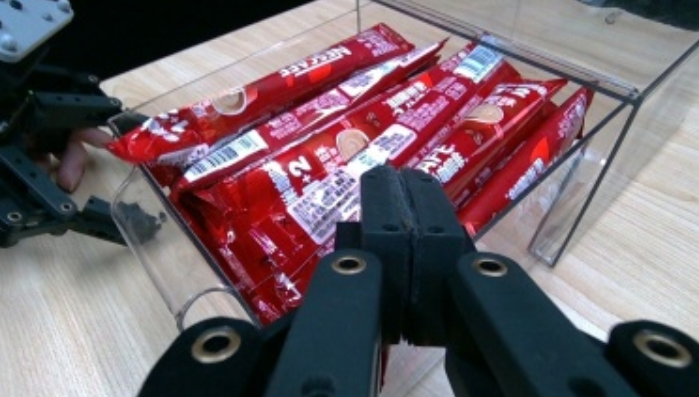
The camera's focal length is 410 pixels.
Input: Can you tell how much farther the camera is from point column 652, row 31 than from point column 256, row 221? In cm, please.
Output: 15.9 cm
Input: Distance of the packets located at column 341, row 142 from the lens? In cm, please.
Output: 14.4 cm
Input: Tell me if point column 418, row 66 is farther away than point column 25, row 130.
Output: no
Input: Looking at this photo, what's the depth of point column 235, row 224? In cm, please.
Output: 12.7 cm
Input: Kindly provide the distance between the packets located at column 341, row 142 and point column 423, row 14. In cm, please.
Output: 10.1 cm
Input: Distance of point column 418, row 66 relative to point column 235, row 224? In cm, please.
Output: 12.0 cm
